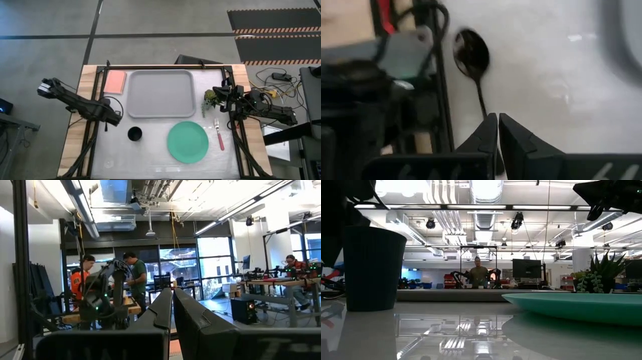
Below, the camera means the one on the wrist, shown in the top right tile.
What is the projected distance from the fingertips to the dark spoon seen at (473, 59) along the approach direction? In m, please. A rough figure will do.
around 0.11 meters
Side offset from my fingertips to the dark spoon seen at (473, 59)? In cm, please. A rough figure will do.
left: 2 centimeters
